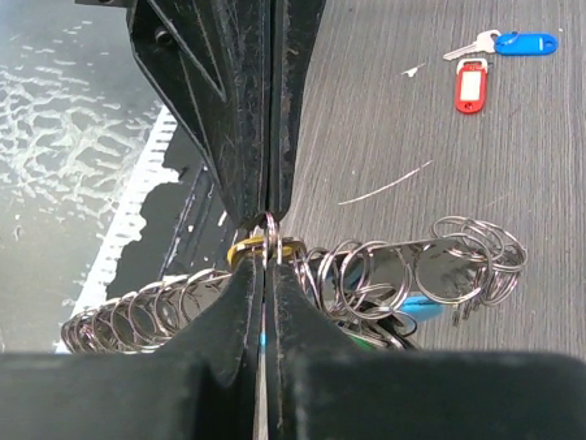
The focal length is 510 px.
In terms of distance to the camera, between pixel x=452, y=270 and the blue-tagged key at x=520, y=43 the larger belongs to the blue-tagged key at x=520, y=43.
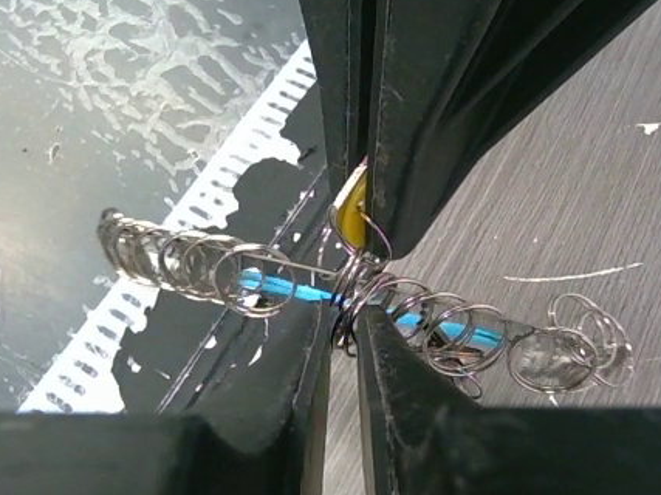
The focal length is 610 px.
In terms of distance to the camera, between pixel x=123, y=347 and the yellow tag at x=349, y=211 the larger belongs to pixel x=123, y=347.
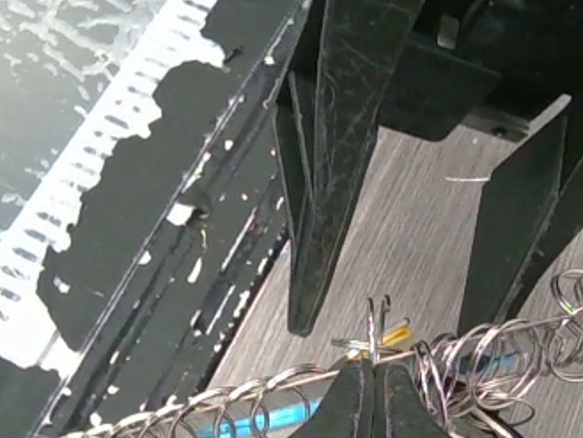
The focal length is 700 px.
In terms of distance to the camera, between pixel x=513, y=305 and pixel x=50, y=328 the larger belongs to pixel x=50, y=328.
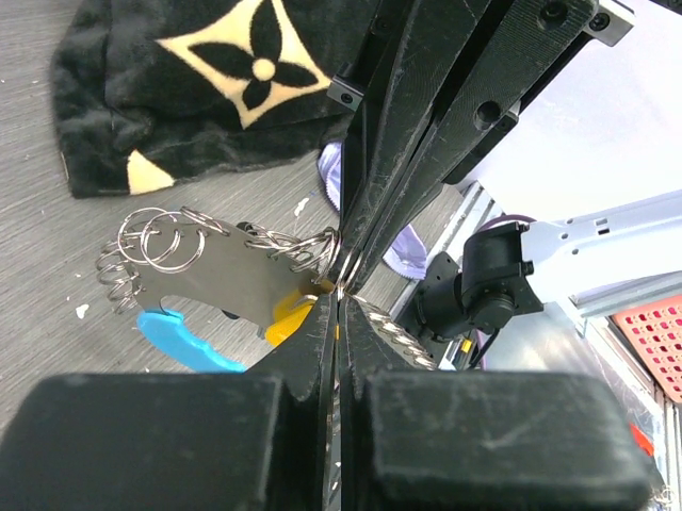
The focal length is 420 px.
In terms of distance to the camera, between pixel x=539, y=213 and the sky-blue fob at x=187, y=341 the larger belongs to pixel x=539, y=213.
